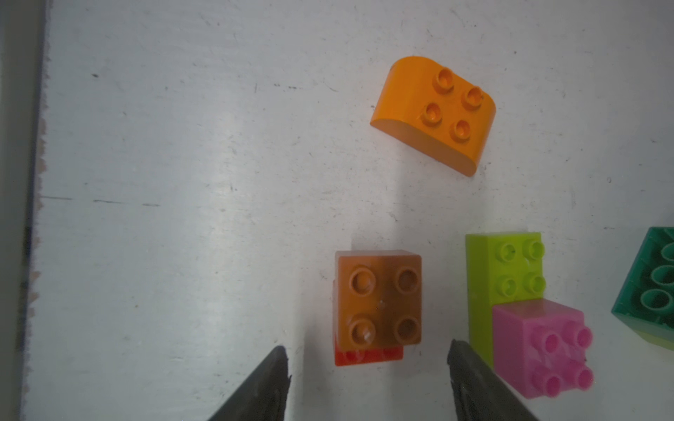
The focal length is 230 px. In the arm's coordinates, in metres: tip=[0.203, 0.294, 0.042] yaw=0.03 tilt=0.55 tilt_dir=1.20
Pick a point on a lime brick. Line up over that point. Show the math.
Lime brick: pixel (503, 266)
Spot straight below the gripper: (360, 349)
Offset right in the image ≈ 0.076 m
Offset up in the image ≈ 0.030 m
Image right, in the arm's axes = (cos(yaw), sin(yaw)) = (cos(0.03), sin(0.03)) = (1.000, 0.030)
Image up, in the arm's axes = (-sin(yaw), cos(yaw)) = (-0.030, 1.000)
Move = offset right × image right + offset up × image up = 0.076 × (1.000, 0.030) + 0.030 × (-0.030, 1.000) = (0.075, 0.032) m
Goal = tip + move = (0.203, 0.294) + (0.075, 0.032) = (0.278, 0.326) m
Length of the move = √(0.075² + 0.032²) = 0.082 m
Lined up before the move (within 0.02 m)? 0.082 ≥ 0.02, so no
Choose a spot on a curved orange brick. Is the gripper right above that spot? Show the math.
Curved orange brick: pixel (434, 113)
Spot straight below the gripper: (360, 349)
Offset right in the image ≈ 0.037 m
Offset up in the image ≈ 0.099 m
Image right, in the arm's axes = (cos(yaw), sin(yaw)) = (cos(0.03), sin(0.03)) = (1.000, 0.030)
Image up, in the arm's axes = (-sin(yaw), cos(yaw)) = (-0.030, 1.000)
Move = offset right × image right + offset up × image up = 0.037 × (1.000, 0.030) + 0.099 × (-0.030, 1.000) = (0.034, 0.100) m
Goal = tip + move = (0.203, 0.294) + (0.034, 0.100) = (0.237, 0.394) m
Length of the move = √(0.034² + 0.100²) = 0.106 m
Lined up (within 0.02 m)? 0.106 ≥ 0.02, so no
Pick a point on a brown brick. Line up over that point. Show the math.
Brown brick: pixel (378, 296)
Spot straight below the gripper: (360, 349)
Offset right in the image ≈ 0.005 m
Offset up in the image ≈ 0.022 m
Image right, in the arm's axes = (cos(yaw), sin(yaw)) = (cos(0.03), sin(0.03)) = (1.000, 0.030)
Image up, in the arm's axes = (-sin(yaw), cos(yaw)) = (-0.030, 1.000)
Move = offset right × image right + offset up × image up = 0.005 × (1.000, 0.030) + 0.022 × (-0.030, 1.000) = (0.004, 0.022) m
Goal = tip + move = (0.203, 0.294) + (0.004, 0.022) = (0.207, 0.316) m
Length of the move = √(0.004² + 0.022²) = 0.022 m
Lined up before the move (within 0.02 m)? 0.022 ≥ 0.02, so no
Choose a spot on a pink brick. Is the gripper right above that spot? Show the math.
Pink brick: pixel (547, 346)
Spot straight below the gripper: (360, 349)
Offset right in the image ≈ 0.080 m
Offset up in the image ≈ 0.000 m
Image right, in the arm's axes = (cos(yaw), sin(yaw)) = (cos(0.03), sin(0.03)) = (1.000, 0.030)
Image up, in the arm's axes = (-sin(yaw), cos(yaw)) = (-0.030, 1.000)
Move = offset right × image right + offset up × image up = 0.080 × (1.000, 0.030) + 0.000 × (-0.030, 1.000) = (0.080, 0.002) m
Goal = tip + move = (0.203, 0.294) + (0.080, 0.002) = (0.283, 0.296) m
Length of the move = √(0.080² + 0.002²) = 0.080 m
Lined up (within 0.02 m)? 0.080 ≥ 0.02, so no
